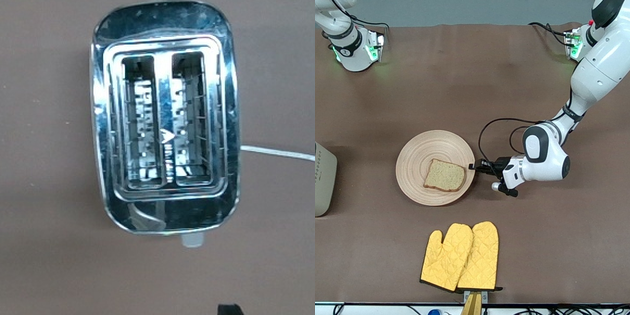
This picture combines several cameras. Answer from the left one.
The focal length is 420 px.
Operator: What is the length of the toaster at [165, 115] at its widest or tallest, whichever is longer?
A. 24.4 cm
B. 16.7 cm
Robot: A
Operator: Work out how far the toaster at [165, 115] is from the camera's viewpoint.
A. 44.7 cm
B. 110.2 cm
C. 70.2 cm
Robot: A
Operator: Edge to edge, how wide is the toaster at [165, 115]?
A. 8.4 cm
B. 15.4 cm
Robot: B
